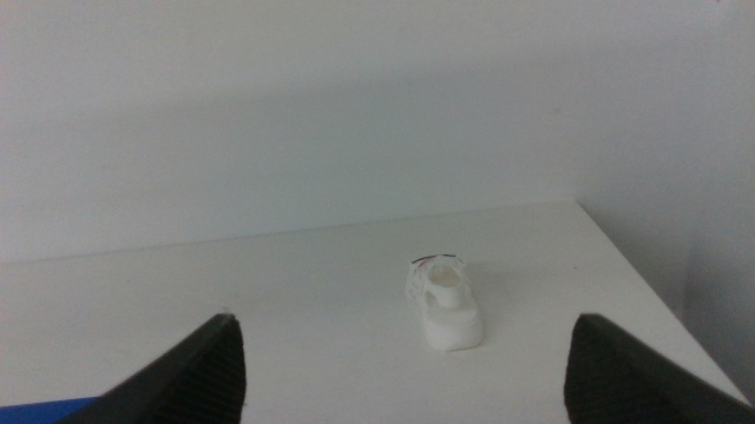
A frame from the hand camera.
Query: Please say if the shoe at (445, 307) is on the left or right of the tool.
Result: Right.
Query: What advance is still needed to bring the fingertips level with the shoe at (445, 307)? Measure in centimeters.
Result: 26.7 cm.
